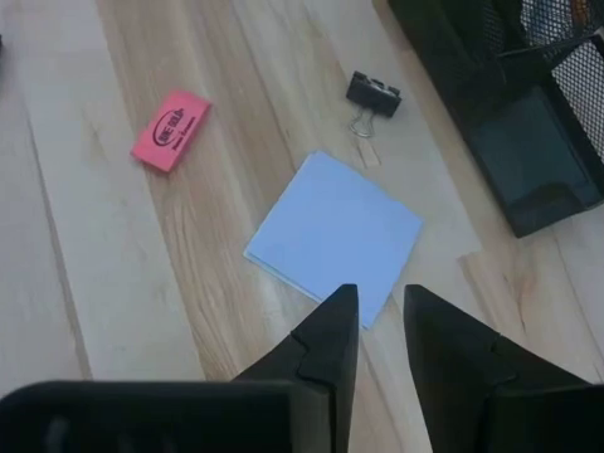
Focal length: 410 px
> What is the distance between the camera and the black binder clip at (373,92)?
Roughly 24.9 centimeters from the viewpoint.
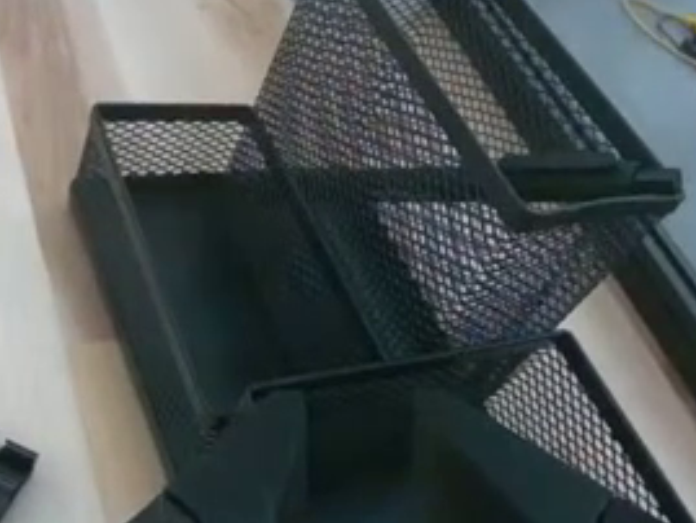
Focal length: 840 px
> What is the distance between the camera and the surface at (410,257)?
Roughly 21.2 centimeters from the viewpoint.
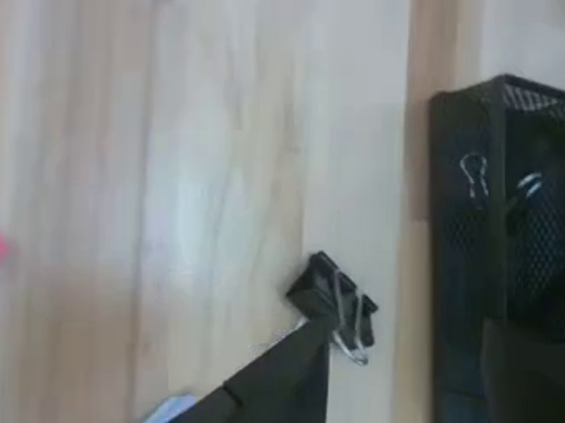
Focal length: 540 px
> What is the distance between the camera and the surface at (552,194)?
Roughly 22.1 centimeters from the viewpoint.
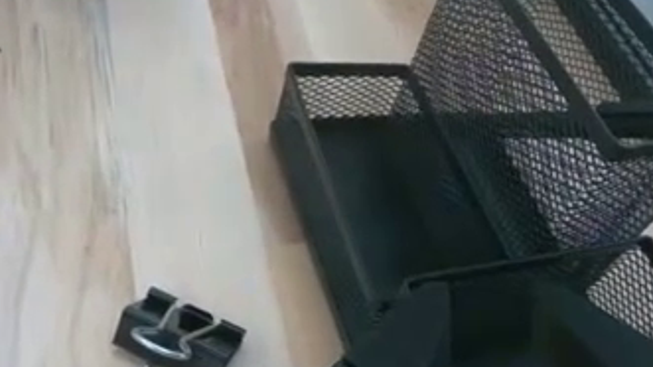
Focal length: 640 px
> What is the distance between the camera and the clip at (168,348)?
Roughly 19.4 centimeters from the viewpoint.
